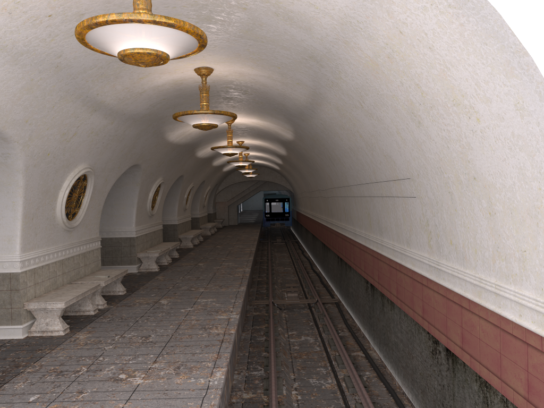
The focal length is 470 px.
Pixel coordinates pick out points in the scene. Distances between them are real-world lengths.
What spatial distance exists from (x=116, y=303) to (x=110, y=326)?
177 centimetres

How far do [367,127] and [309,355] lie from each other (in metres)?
5.00

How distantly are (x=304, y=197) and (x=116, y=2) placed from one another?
63.1 ft

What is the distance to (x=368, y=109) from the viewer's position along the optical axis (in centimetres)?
571

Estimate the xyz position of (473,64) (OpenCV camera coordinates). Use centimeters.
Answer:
(134, -92, 312)

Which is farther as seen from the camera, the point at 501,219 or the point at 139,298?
the point at 139,298

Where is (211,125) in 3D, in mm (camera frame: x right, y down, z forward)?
(-934, -1204, 7236)

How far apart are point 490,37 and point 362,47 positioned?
1717 millimetres

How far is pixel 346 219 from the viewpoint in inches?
451

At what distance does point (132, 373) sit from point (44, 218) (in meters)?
3.47

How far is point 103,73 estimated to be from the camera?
631cm

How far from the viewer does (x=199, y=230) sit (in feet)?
70.3

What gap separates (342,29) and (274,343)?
21.8 ft

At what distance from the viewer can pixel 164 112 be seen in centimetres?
960

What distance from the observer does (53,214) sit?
7900 mm

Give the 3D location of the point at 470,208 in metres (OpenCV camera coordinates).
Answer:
(1.80, 0.04, 4.27)

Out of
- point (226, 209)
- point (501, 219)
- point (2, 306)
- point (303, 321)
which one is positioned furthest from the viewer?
point (226, 209)

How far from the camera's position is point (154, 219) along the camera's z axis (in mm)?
15099

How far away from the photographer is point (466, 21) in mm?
2864

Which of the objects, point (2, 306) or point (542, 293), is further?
point (2, 306)

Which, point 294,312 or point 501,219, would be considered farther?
point 294,312

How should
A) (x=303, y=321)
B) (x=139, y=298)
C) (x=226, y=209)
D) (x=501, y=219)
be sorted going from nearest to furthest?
(x=501, y=219) < (x=139, y=298) < (x=303, y=321) < (x=226, y=209)

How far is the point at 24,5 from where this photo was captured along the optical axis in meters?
4.15
